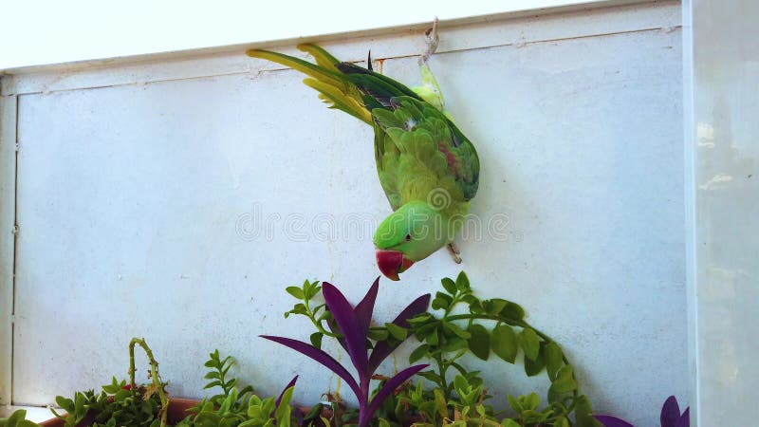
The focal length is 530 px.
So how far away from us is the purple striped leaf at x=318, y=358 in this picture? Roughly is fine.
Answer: 45 cm
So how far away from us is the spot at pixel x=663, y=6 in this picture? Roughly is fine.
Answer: 44 cm
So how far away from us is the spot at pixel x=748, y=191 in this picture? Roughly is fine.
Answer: 27 cm
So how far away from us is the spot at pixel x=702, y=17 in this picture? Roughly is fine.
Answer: 27 cm
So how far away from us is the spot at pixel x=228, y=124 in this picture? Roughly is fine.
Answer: 55 cm
